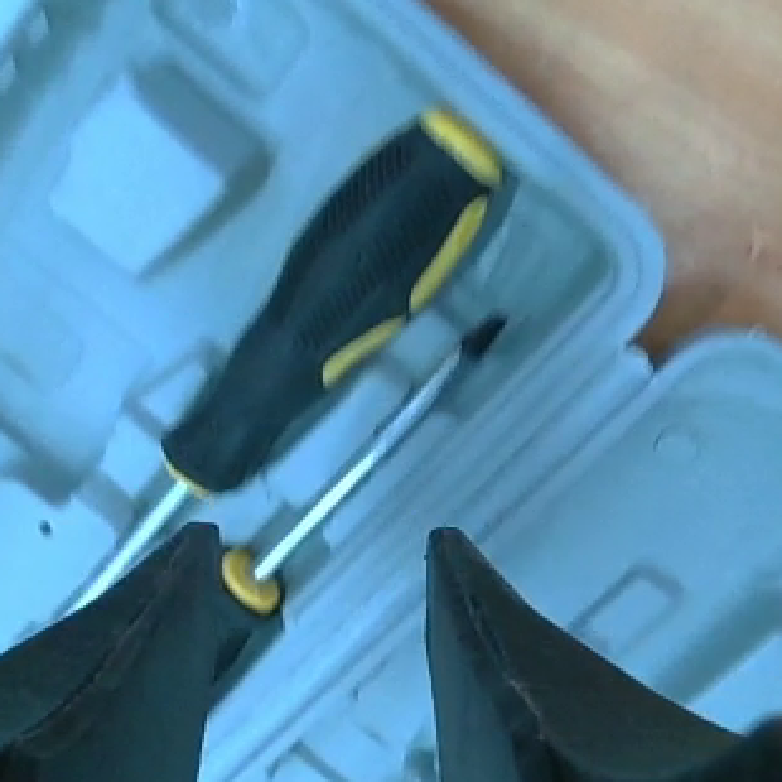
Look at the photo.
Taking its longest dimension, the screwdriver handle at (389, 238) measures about 3.3 in.
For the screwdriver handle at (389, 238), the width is 0.9 in.
